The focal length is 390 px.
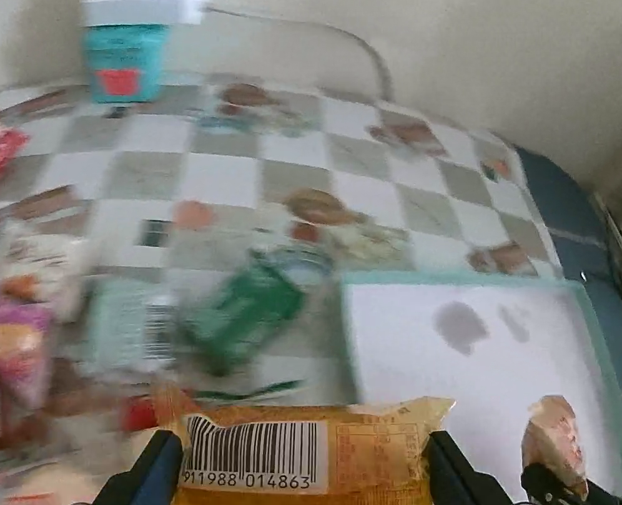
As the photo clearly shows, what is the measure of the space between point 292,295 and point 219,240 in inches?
3.06

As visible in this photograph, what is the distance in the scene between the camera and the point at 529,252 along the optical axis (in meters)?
0.39

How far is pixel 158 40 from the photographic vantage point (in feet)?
1.02

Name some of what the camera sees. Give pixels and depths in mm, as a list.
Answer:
- yellow snack packet (300, 498): 92 mm
- white tray (462, 343): 287 mm
- checkered tablecloth (200, 175): 318 mm
- green packet (244, 306): 232 mm
- teal box (122, 60): 309 mm

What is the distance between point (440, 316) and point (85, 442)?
0.28 meters

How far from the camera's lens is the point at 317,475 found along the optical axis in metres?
0.10

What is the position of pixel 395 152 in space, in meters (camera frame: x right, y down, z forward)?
(0.093, -0.113, 0.411)

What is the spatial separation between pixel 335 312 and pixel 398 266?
0.253 ft

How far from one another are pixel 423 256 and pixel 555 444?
19.4 cm

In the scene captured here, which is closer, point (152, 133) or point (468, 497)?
point (468, 497)

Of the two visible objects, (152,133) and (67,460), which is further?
(152,133)

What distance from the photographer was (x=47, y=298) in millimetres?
206

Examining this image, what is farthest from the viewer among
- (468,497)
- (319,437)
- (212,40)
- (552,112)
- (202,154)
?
(552,112)

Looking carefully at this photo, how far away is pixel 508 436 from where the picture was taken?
25.1 cm

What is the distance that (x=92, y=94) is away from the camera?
0.36 meters

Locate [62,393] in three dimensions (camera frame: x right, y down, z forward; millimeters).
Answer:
(-157, 80, 191)

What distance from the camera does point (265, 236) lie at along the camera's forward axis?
296mm

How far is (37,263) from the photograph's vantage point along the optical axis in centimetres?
21.6
